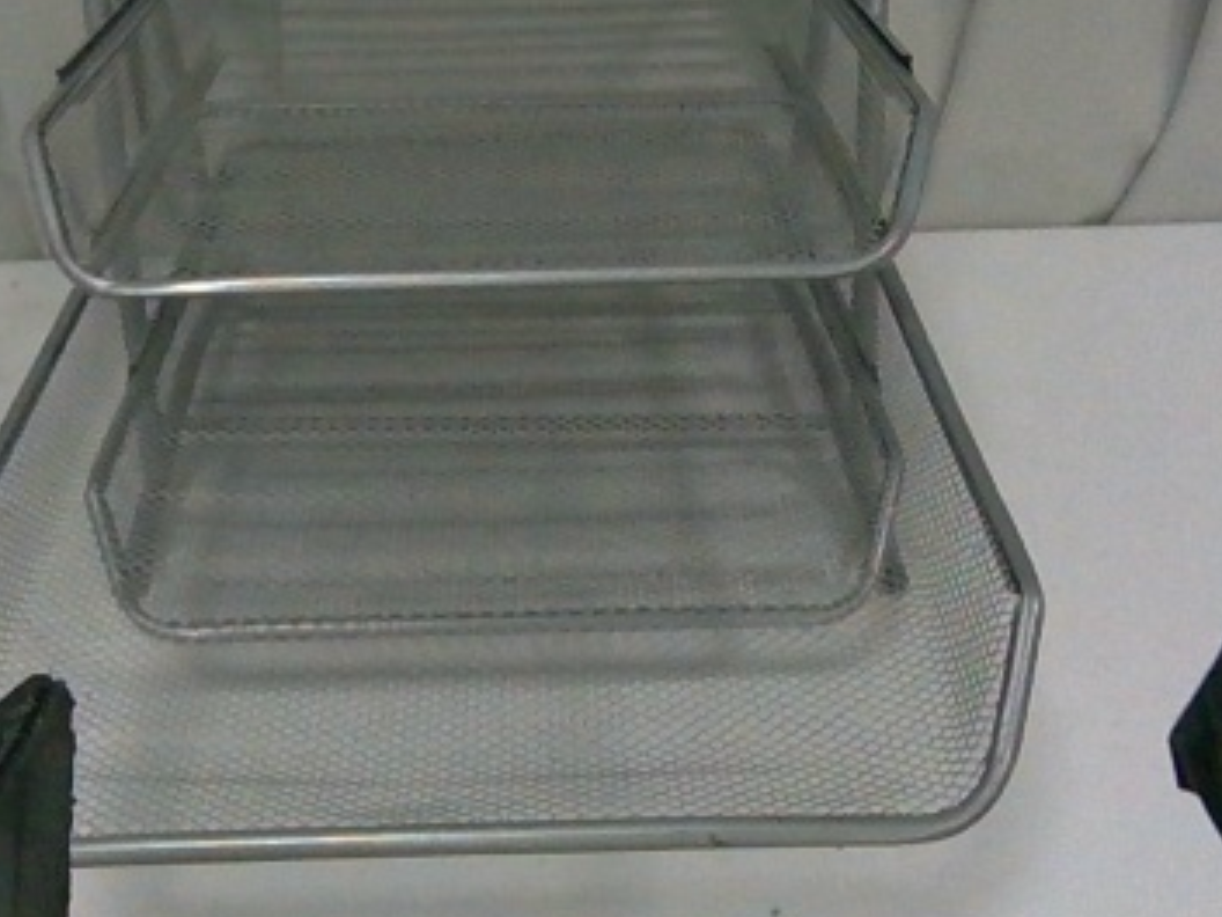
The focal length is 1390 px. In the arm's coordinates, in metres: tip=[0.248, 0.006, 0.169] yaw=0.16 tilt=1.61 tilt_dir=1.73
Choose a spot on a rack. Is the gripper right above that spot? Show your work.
Rack: at (491, 269)
Spot straight below the gripper: below the image
Error right in the image ≈ -0.007 m
Error up in the image ≈ 0.260 m
Image right, in the arm's axes = (cos(yaw), sin(yaw)) = (cos(0.16), sin(0.16)) = (0.987, 0.159)
Image up, in the arm's axes = (-sin(yaw), cos(yaw)) = (-0.159, 0.987)
Move = error right * image right + error up * image up = -0.007 * (0.987, 0.159) + 0.260 * (-0.159, 0.987) = (-0.048, 0.256) m
New position = tip + move = (0.248, 0.006) + (-0.048, 0.256) = (0.200, 0.262) m
Distance to move = sqrt((-0.048)^2 + 0.256^2) = 0.260 m
Lined up (within 0.02 m)? 0.260 >= 0.02, so no
